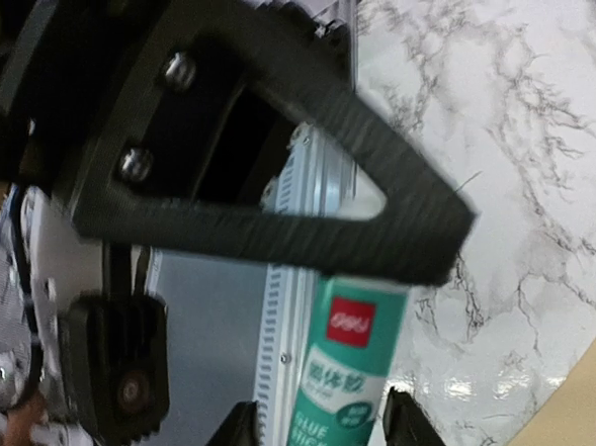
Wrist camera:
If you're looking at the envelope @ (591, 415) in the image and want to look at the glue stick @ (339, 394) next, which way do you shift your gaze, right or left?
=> Left
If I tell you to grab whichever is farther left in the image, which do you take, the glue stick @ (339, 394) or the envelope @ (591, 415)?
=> The glue stick
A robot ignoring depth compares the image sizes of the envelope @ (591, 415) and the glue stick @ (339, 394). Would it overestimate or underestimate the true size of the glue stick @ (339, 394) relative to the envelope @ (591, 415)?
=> Overestimate
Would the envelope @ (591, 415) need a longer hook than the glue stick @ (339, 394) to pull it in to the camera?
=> Yes
